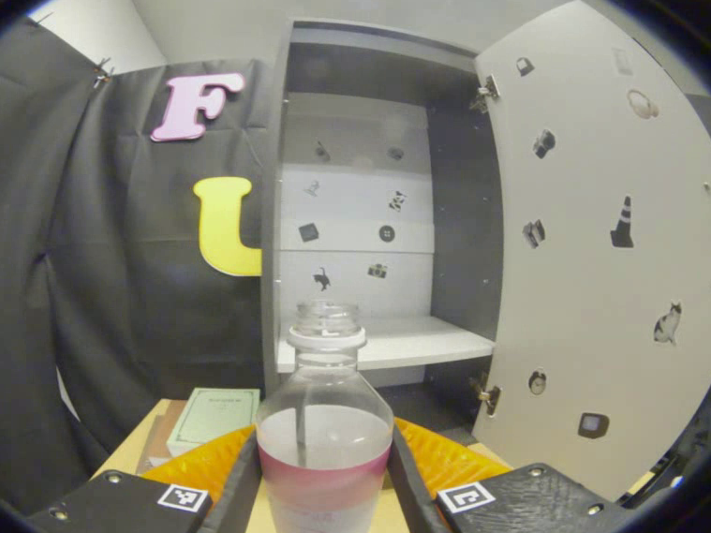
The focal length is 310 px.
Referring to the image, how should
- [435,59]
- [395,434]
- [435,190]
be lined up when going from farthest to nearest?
[435,190], [435,59], [395,434]

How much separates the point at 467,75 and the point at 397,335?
0.635 metres

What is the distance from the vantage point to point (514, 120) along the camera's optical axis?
1.274 ft

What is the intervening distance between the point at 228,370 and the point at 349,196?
2.096ft

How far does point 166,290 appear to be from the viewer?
28.19 inches

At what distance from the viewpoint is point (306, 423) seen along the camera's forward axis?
9.7cm

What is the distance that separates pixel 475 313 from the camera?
1.763 feet

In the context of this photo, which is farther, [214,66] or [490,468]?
[214,66]

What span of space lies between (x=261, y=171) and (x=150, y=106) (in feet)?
1.800

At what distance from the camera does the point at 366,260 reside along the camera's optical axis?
27.15 inches

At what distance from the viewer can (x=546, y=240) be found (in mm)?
359

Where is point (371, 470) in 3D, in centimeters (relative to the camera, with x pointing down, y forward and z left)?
(9.7, 9.9, -1.0)

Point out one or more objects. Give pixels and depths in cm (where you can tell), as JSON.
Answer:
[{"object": "bottle", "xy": [323, 440], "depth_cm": 9.3}, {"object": "cabinet door", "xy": [598, 244]}]

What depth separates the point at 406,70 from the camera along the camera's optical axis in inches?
20.39

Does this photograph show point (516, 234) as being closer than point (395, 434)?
No

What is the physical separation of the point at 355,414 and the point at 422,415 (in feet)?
1.735

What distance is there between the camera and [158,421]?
54.5cm

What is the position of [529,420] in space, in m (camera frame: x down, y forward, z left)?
(0.251, 0.332, -0.266)
